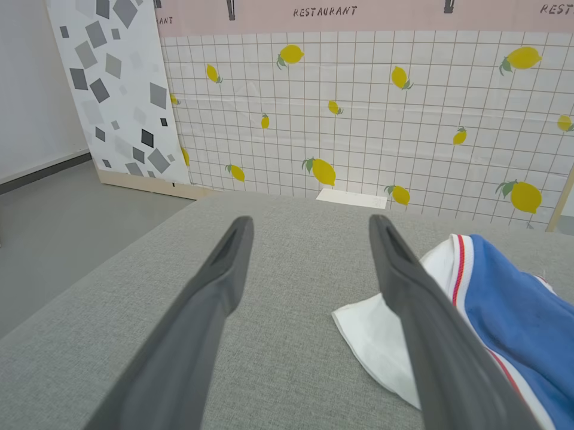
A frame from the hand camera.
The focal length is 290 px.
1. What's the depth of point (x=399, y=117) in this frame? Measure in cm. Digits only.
80.1
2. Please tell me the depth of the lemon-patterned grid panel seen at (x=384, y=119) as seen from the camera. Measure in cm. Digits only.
81.9
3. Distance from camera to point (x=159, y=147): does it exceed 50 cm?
Yes
